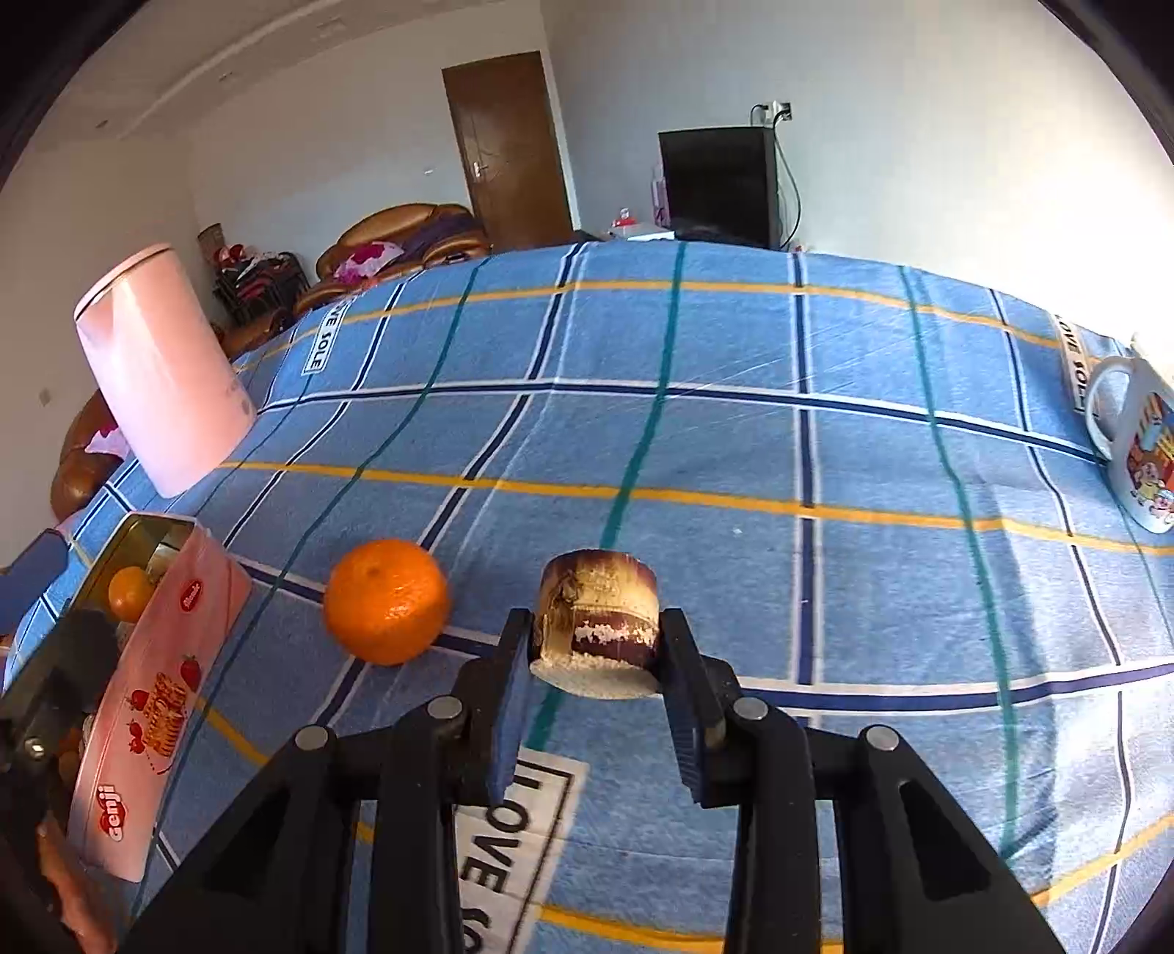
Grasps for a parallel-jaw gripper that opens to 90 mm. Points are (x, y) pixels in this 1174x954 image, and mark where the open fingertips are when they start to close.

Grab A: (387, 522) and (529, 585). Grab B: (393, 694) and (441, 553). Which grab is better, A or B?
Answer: B

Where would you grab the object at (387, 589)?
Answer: [[335, 676], [462, 558]]

